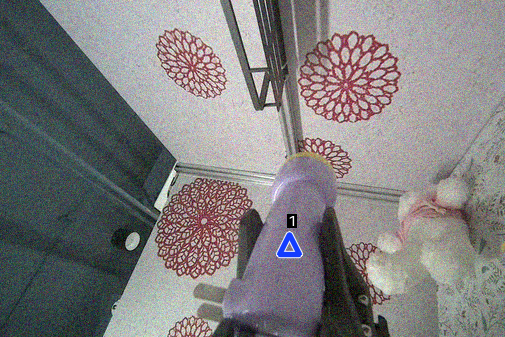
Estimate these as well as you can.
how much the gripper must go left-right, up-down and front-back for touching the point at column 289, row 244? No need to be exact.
The move is 0 in to the right, 1 in up and 1 in forward.
